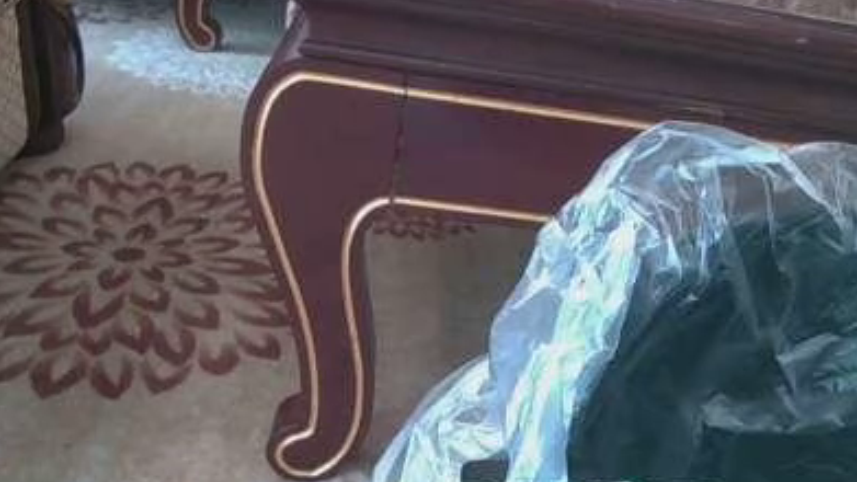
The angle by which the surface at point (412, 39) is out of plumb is 11°.
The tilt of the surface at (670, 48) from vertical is 38°.
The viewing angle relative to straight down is 62°.
